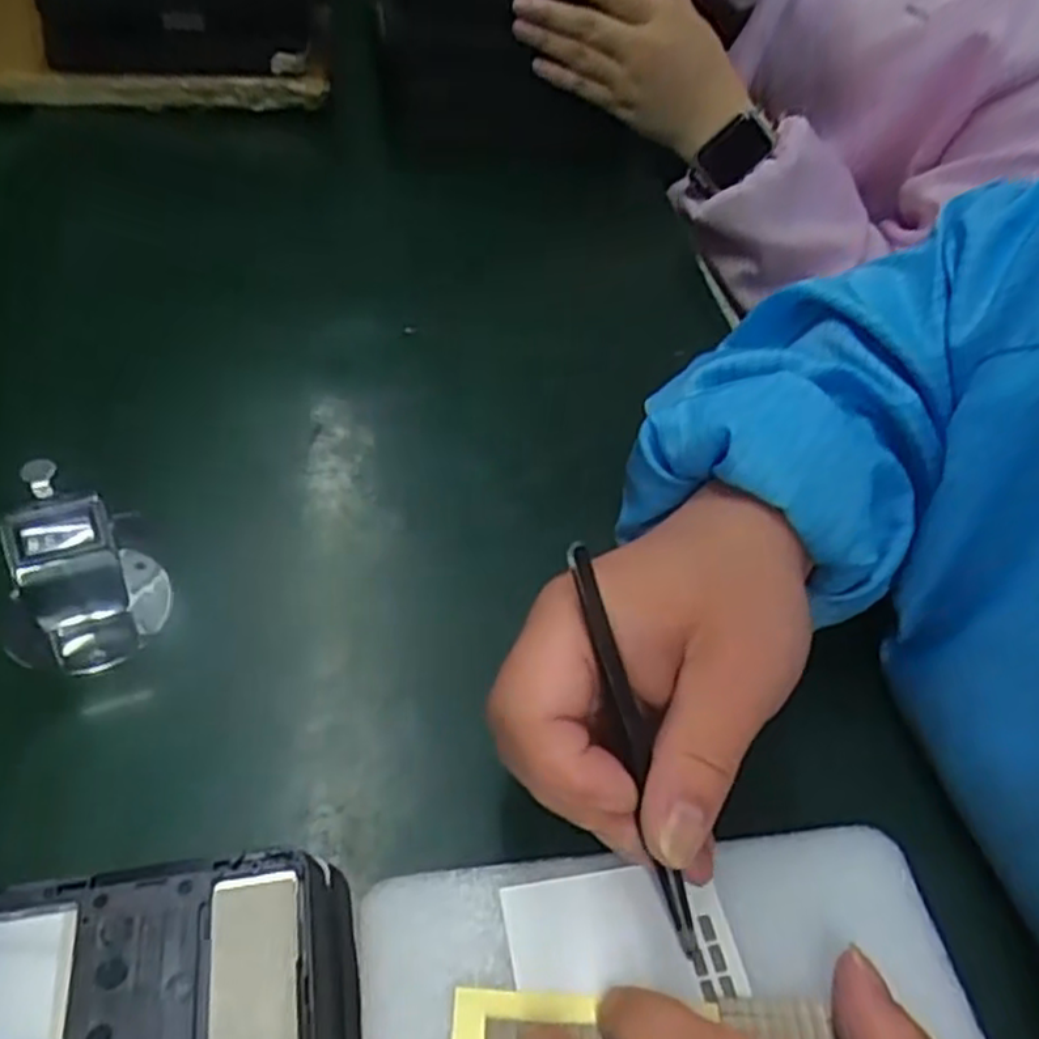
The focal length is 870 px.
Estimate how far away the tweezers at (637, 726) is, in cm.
23.4
